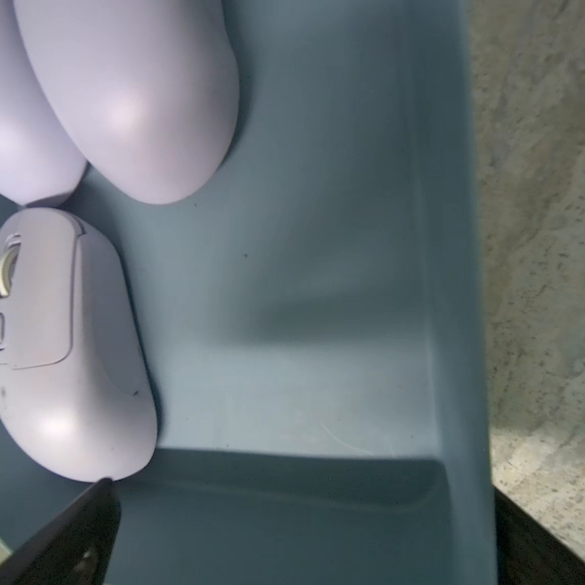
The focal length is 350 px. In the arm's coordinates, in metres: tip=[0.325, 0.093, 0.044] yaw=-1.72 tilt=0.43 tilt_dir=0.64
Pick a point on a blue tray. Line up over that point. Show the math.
Blue tray: pixel (310, 499)
Where the gripper would land: (319, 428)
Offset right in the image: about -0.003 m
Offset up in the image: about -0.027 m
Image right, in the arm's axes = (cos(yaw), sin(yaw)) = (cos(-1.72), sin(-1.72)) = (-0.149, -0.989)
Image up, in the arm's axes = (-sin(yaw), cos(yaw)) = (0.989, -0.149)
Move = offset right * image right + offset up * image up = -0.003 * (-0.149, -0.989) + (-0.027) * (0.989, -0.149) = (-0.026, 0.007) m
Target = tip + move = (0.325, 0.093) + (-0.026, 0.007) = (0.299, 0.100) m
Distance to move = sqrt((-0.026)^2 + 0.007^2) = 0.027 m
Lined up to begin with (within 0.02 m)? 0.027 >= 0.02, so no
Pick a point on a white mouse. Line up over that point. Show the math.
White mouse: pixel (67, 379)
Where the gripper would land: (319, 428)
Offset right in the image: about -0.087 m
Offset up in the image: about 0.019 m
Image right, in the arm's axes = (cos(yaw), sin(yaw)) = (cos(-1.72), sin(-1.72)) = (-0.149, -0.989)
Image up, in the arm's axes = (-sin(yaw), cos(yaw)) = (0.989, -0.149)
Move = offset right * image right + offset up * image up = -0.087 * (-0.149, -0.989) + 0.019 * (0.989, -0.149) = (0.032, 0.083) m
Target = tip + move = (0.325, 0.093) + (0.032, 0.083) = (0.357, 0.176) m
Distance to move = sqrt(0.032^2 + 0.083^2) = 0.089 m
Lined up to begin with (within 0.02 m)? 0.089 >= 0.02, so no
